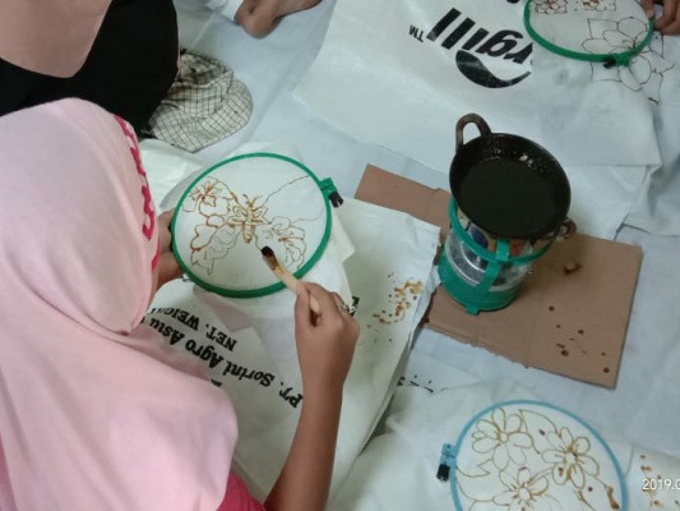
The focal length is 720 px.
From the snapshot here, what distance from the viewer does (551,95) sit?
107 cm

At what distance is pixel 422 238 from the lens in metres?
0.94

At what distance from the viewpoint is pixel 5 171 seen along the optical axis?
1.42ft

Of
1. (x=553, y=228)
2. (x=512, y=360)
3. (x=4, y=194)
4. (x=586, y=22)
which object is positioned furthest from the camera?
(x=586, y=22)

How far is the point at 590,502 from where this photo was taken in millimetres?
751

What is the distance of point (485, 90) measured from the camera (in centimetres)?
108

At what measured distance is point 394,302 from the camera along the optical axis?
897 mm

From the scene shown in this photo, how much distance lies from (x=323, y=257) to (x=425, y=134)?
313 millimetres

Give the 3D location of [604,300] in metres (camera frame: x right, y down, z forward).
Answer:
(0.34, 0.06, 0.94)

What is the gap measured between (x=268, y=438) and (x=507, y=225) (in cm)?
34

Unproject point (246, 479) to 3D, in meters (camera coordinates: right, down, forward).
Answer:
(-0.10, 0.23, 0.74)

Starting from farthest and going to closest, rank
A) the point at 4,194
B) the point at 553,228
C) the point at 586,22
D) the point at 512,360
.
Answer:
the point at 586,22
the point at 512,360
the point at 553,228
the point at 4,194

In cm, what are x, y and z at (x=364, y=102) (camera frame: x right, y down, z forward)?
(4, -23, 111)

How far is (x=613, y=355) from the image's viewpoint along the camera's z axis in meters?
0.90

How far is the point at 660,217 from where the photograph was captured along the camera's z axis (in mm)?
1014

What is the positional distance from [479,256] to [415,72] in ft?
1.32

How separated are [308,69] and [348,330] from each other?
62cm

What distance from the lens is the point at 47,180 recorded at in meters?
0.44

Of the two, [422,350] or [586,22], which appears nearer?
[422,350]

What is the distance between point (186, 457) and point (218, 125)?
2.20ft

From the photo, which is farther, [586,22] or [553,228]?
[586,22]

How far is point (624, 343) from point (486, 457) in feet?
0.92

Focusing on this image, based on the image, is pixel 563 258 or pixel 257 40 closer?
pixel 563 258
